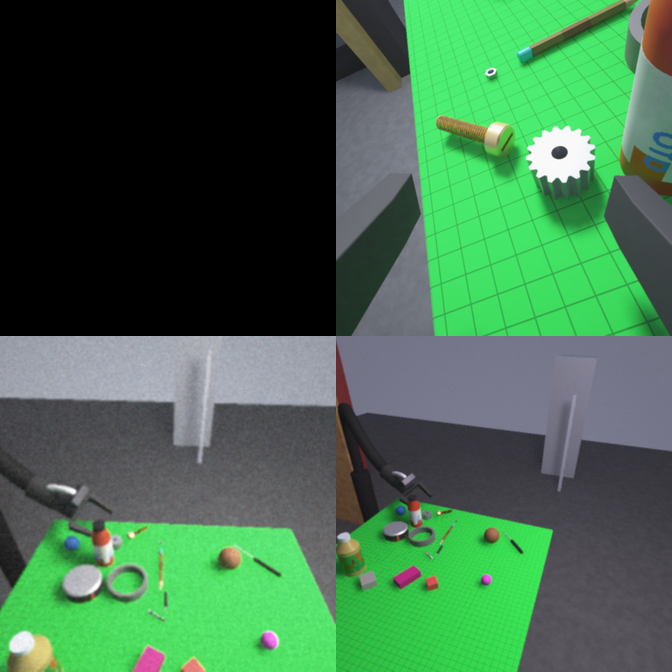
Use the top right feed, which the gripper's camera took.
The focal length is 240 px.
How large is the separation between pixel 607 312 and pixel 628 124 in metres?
0.087

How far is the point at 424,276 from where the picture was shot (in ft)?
3.578

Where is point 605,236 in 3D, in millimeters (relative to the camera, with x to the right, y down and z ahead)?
(53, 36, 126)

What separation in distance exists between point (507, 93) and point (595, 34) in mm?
94

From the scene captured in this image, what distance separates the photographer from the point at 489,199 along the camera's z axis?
157 millimetres

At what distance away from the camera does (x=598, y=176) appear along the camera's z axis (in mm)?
144

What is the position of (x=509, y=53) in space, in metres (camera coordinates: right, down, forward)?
(0.005, -0.111, 0.234)

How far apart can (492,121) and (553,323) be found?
5.49 inches

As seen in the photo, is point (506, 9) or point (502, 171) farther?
point (506, 9)

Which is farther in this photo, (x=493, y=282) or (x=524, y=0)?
(x=524, y=0)

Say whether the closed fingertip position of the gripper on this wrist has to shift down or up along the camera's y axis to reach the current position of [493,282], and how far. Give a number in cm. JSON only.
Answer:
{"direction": "down", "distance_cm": 5.0}

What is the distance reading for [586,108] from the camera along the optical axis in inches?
6.81

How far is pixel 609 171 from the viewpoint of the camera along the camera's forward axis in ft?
0.472

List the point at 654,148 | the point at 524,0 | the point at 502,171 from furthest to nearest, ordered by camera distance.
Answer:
1. the point at 524,0
2. the point at 502,171
3. the point at 654,148

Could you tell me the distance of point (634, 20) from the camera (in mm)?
170

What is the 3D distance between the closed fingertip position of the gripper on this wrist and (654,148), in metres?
0.064

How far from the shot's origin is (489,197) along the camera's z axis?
0.158 meters

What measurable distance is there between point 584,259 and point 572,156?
53 millimetres

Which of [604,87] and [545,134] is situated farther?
[604,87]

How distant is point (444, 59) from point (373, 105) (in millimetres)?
1977

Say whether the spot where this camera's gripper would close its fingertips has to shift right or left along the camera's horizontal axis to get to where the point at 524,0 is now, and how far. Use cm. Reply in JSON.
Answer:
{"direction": "right", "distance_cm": 2.1}

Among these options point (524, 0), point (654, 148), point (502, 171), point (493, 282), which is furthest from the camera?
point (524, 0)

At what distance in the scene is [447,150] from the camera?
0.190 meters

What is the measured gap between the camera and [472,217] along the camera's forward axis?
0.154 metres

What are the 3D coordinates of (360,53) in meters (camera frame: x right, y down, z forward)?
(-0.998, -0.794, 1.685)

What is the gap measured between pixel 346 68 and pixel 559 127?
2.756 metres

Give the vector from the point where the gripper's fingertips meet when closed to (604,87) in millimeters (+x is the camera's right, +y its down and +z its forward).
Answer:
(71, -70, 81)
